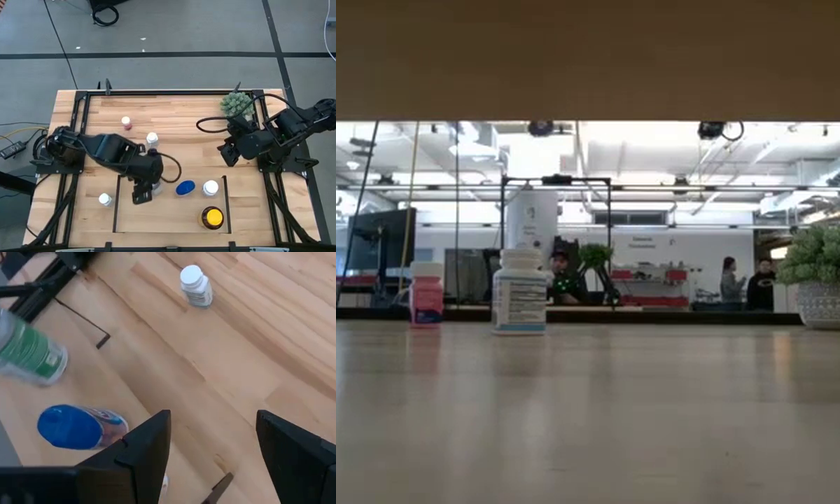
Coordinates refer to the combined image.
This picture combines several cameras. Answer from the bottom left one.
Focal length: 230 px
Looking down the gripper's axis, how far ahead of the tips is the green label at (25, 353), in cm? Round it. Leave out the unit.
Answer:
15
